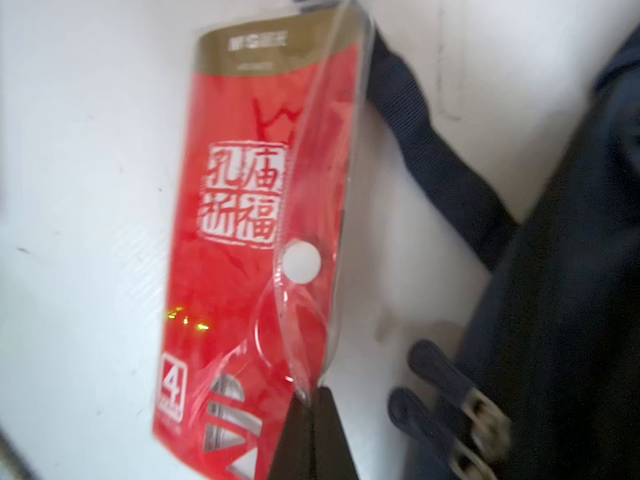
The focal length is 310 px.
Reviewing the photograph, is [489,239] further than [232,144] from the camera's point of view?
Yes

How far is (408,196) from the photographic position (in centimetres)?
15.0

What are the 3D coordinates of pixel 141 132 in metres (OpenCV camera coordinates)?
(-0.088, -0.049, 0.146)

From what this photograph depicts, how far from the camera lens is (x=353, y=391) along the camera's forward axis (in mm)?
145

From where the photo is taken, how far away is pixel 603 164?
123mm

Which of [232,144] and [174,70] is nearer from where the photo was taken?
[232,144]

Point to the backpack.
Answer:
(624, 247)

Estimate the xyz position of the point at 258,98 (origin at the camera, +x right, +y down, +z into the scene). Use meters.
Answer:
(-0.024, -0.051, 0.117)

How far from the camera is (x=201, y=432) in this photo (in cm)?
11.9

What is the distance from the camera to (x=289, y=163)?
0.365 feet

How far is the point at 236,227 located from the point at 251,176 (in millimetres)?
19

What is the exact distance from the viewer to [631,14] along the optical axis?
0.521ft

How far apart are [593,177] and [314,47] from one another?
115 mm

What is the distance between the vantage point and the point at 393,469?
0.144 m

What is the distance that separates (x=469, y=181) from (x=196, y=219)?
121 mm

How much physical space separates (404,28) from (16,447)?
0.860 ft

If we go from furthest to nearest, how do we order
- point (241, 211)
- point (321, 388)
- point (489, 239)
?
point (489, 239) > point (241, 211) > point (321, 388)

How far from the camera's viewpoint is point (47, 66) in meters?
0.146
